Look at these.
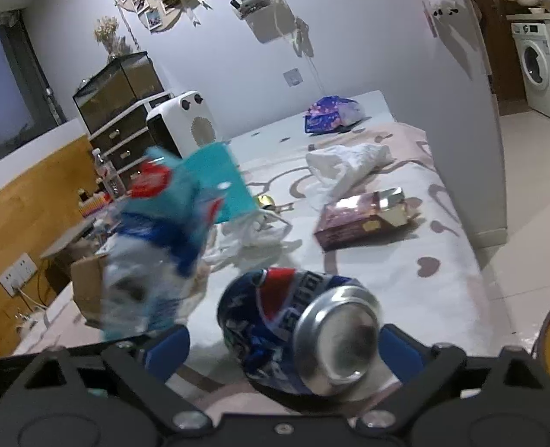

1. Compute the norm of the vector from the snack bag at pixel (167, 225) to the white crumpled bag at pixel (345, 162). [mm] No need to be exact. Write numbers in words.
Two hundred fifty millimetres.
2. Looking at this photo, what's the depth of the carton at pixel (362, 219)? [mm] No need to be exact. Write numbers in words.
Two hundred eighty-nine millimetres.
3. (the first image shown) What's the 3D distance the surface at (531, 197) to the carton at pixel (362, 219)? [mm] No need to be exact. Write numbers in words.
One thousand five hundred ninety-eight millimetres.
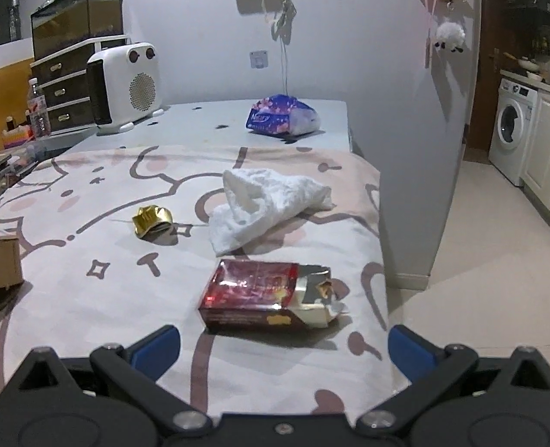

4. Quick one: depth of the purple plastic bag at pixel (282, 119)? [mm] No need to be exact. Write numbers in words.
Five hundred eighty-seven millimetres.
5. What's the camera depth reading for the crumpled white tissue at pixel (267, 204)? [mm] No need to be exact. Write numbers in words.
Three hundred millimetres.
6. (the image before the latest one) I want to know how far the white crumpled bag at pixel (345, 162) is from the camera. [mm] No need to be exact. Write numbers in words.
Three hundred ninety-one millimetres.
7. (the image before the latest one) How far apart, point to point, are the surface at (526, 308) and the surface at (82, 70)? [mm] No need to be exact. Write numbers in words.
Two thousand one hundred nine millimetres.
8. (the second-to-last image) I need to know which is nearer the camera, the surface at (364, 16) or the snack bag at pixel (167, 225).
The snack bag at pixel (167, 225).
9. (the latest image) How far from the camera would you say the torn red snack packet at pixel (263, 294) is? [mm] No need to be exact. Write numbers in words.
Two hundred eighteen millimetres.
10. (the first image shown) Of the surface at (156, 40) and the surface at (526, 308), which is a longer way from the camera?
The surface at (156, 40).
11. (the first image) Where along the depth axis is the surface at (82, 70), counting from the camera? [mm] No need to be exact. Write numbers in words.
One thousand two hundred nine millimetres.
